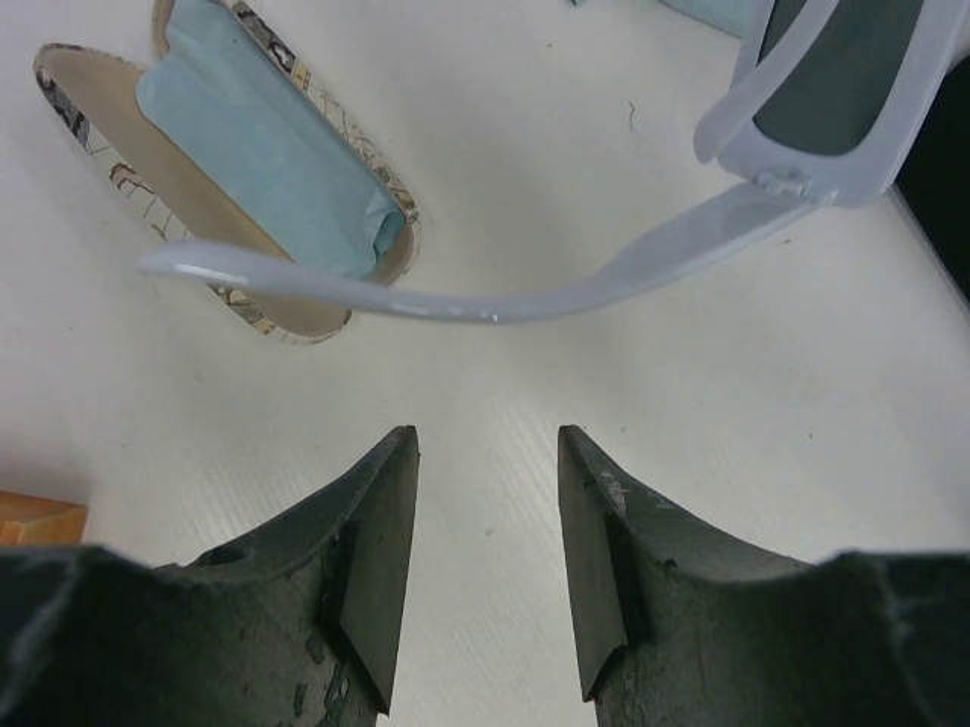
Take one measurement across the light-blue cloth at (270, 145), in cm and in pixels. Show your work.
Actual size ≈ 13.3 cm
Edges: (170, 45), (380, 255)
Size in the image = √((380 - 170)² + (255 - 45)²) = 297 px
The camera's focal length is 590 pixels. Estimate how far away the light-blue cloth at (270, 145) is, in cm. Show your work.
Distance from the camera = focal length × actual size / size in the image = 590 × 13.3 / 297 = 26.4 cm
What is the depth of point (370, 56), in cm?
30.1
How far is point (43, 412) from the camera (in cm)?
25.8
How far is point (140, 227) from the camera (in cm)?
27.3
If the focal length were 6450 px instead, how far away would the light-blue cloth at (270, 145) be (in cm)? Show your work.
Distance from the camera = focal length × actual size / size in the image = 6450 × 13.3 / 297 = 288.8 cm
